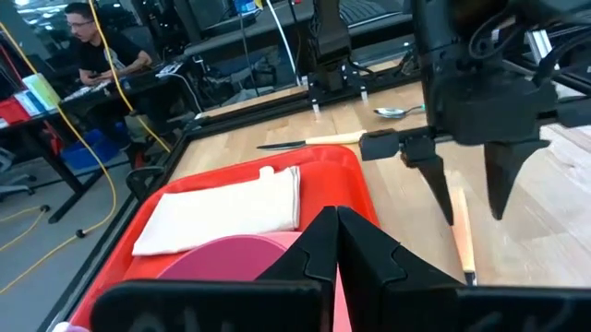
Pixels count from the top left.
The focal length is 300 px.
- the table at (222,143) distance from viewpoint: 0.66 m
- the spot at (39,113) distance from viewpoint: 1.95 m
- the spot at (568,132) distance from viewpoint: 0.40 m
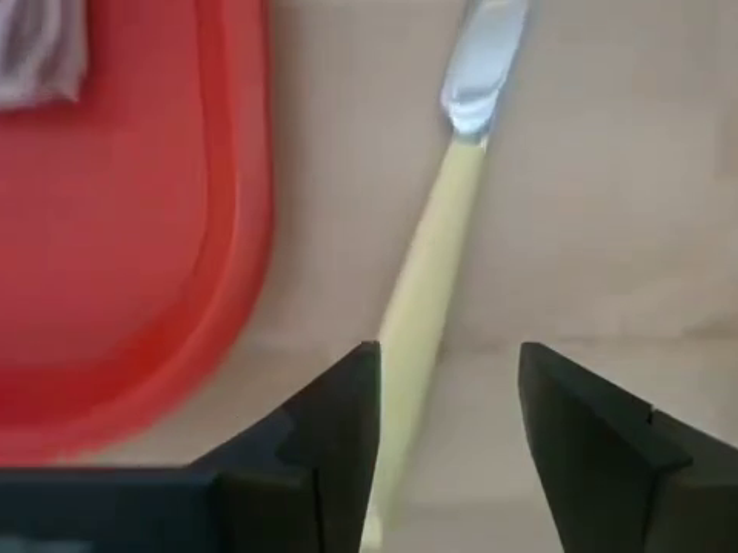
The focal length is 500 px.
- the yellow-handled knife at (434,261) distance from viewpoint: 0.13 m
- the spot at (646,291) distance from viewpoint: 0.13 m
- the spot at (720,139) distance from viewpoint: 0.12 m
